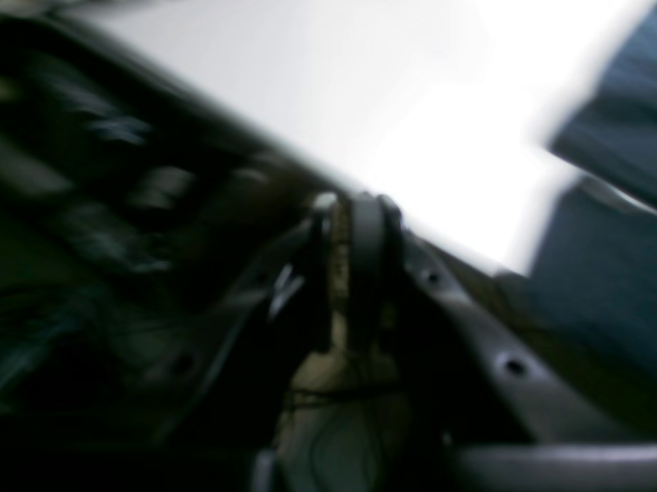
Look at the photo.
> distance camera the spot at pixel 593,345
(in millimetres) Number only.
179
> Which one is more in the foreground, the spot at pixel 457,185 or the spot at pixel 321,72?
spot at pixel 457,185
> depth of the spot at pixel 387,109
(in millimetres) Number only.
250
> Please give distance of the spot at pixel 310,63 from the spot at pixel 586,154. (in millimetres) Number only.
204
> Tell me how far it is between the spot at pixel 321,72 and the spot at pixel 482,337. (in millimetres) Number only.
247
